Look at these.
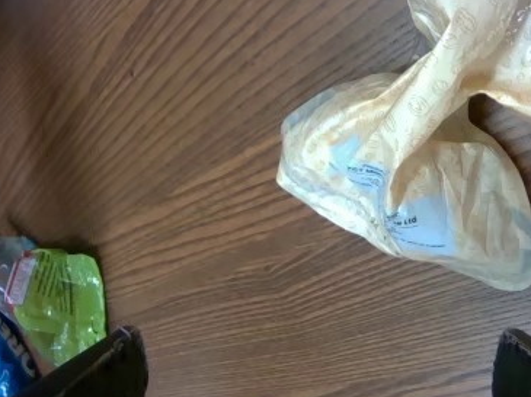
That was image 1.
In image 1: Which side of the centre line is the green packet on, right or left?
left
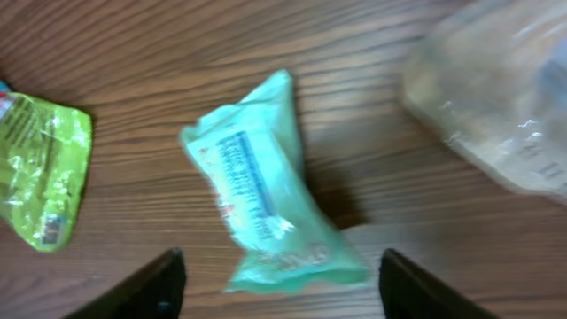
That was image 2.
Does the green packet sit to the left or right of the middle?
left
